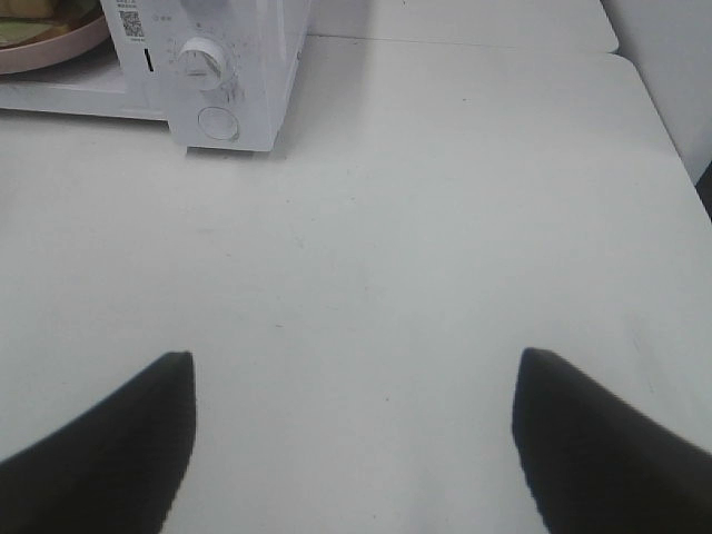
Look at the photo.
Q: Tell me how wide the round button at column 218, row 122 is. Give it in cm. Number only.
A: 3.4
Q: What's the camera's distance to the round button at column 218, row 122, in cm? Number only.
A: 49.7
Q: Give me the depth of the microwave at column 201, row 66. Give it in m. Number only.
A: 0.438
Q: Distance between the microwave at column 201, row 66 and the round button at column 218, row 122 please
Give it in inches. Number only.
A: 2.6
